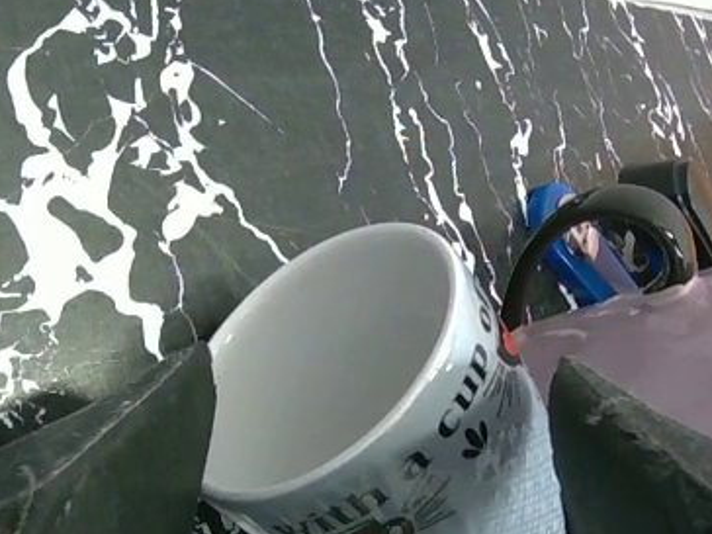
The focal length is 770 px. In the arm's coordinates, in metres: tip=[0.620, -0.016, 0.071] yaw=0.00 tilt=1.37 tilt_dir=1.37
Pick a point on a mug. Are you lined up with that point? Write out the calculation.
Mug: at (382, 452)
Where the gripper would land if it went straight down: (377, 374)
Gap right in the image ≈ -0.012 m
Gap up in the image ≈ -0.018 m
Image right, in the arm's axes = (cos(yaw), sin(yaw)) = (cos(0.00), sin(0.00)) = (1.000, 0.000)
Image up, in the arm's axes = (-sin(yaw), cos(yaw)) = (0.000, 1.000)
Move = gap right * image right + gap up * image up = -0.012 * (1.000, 0.000) + (-0.018) * (0.000, 1.000) = (-0.012, -0.018) m
Goal = tip + move = (0.620, -0.016) + (-0.012, -0.018) = (0.608, -0.034) m
Length of the move = sqrt((-0.012)^2 + (-0.018)^2) = 0.022 m
Lined up (within 0.02 m)? 0.022 >= 0.02, so no
